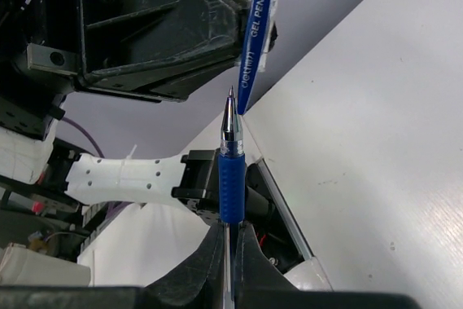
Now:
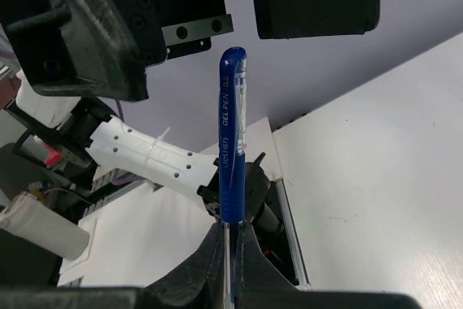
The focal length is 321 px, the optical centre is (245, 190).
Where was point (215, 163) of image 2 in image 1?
[182, 161]
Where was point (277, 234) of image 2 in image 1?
[269, 215]
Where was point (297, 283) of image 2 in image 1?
[302, 259]
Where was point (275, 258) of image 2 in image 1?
[274, 239]
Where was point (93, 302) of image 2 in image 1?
on the gripper
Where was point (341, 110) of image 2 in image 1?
[305, 73]
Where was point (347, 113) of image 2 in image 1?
[312, 74]
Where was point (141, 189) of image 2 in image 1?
[130, 209]
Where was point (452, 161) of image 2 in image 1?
[429, 90]
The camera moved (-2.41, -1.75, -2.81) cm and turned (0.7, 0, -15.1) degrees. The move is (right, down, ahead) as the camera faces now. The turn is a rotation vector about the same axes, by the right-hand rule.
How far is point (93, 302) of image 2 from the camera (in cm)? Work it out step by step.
Same point in image 1: it moves with the camera, so can't triangulate
Estimated depth ≈ 3.3 cm
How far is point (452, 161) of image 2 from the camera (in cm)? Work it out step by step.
Same point in image 1: (429, 90)
Lens distortion: small
Without the rotation = (429, 90) rotated by (-0.7, 0, 15.1) degrees = (448, 145)
Disparity in y = 145 − 161 = -16 px
Pixels from centre = 145 − 190 = -45 px
Depth = (focal length × move down − pixels from centre × move ahead) ÷ disparity = (321 × (-1.75) − (-45) × (-2.81)) ÷ (-16) = (-561.75 − 126.45) ÷ (-16) = -688.2 ÷ (-16) = 43.0 cm
